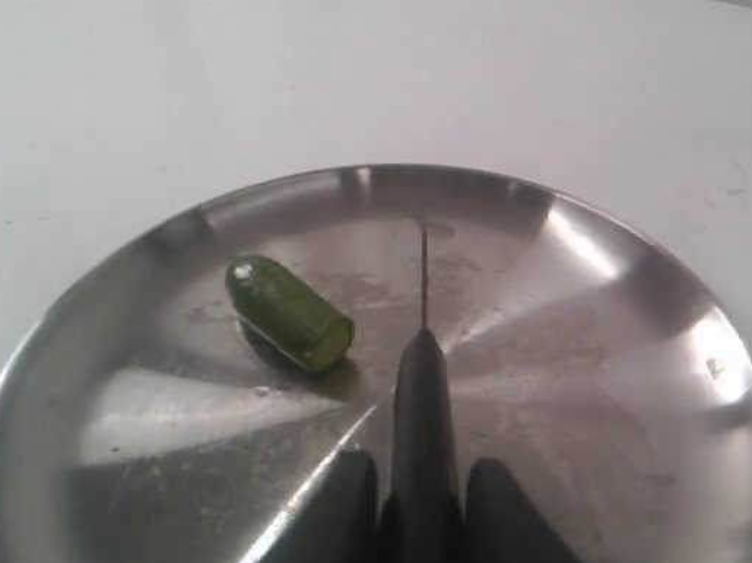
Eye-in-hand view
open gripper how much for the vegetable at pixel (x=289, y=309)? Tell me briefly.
About 2.5 cm, judging by the image.
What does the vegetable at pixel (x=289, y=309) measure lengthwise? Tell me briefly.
Around 5.6 cm long.
